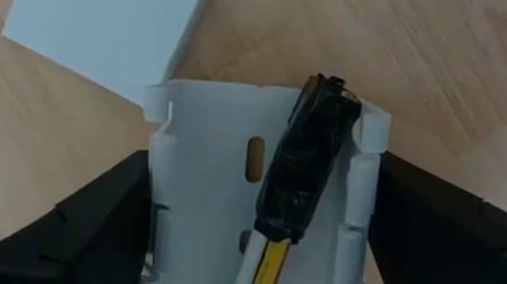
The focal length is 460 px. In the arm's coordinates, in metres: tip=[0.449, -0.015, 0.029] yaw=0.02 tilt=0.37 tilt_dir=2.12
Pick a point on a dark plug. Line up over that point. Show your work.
Dark plug: pixel (311, 158)
Going straight down, the gripper lands at: (254, 171)
Offset right in the picture ~ 0.013 m
Offset up in the picture ~ 0.007 m
Picture right, in the arm's axes = (cos(yaw), sin(yaw)) = (cos(0.02), sin(0.02)) = (1.000, 0.020)
Picture up, in the arm's axes = (-sin(yaw), cos(yaw)) = (-0.020, 1.000)
Move = offset right * picture right + offset up * picture up = 0.013 * (1.000, 0.020) + 0.007 * (-0.020, 1.000) = (0.013, 0.007) m
Target = tip + move = (0.449, -0.015) + (0.013, 0.007) = (0.462, -0.008) m
Distance to move = sqrt(0.013**2 + 0.007**2) = 0.015 m
Lined up before moving (within 0.02 m)? 0.015 < 0.02, so yes
